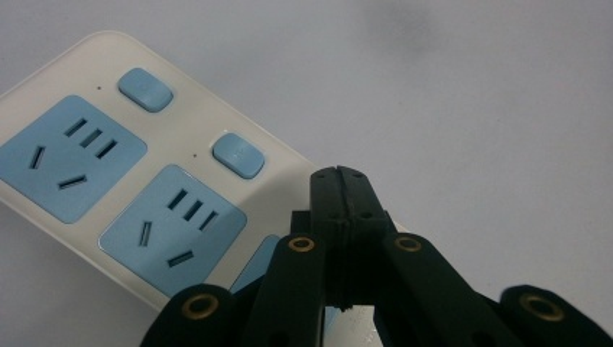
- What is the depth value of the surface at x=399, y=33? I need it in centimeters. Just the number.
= 20
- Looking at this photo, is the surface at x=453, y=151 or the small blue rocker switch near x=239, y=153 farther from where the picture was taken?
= surface at x=453, y=151
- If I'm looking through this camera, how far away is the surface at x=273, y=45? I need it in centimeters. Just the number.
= 17
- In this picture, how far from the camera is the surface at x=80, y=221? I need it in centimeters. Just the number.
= 10
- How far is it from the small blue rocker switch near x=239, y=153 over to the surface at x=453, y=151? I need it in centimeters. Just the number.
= 12
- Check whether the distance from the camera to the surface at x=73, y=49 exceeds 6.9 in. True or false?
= False.
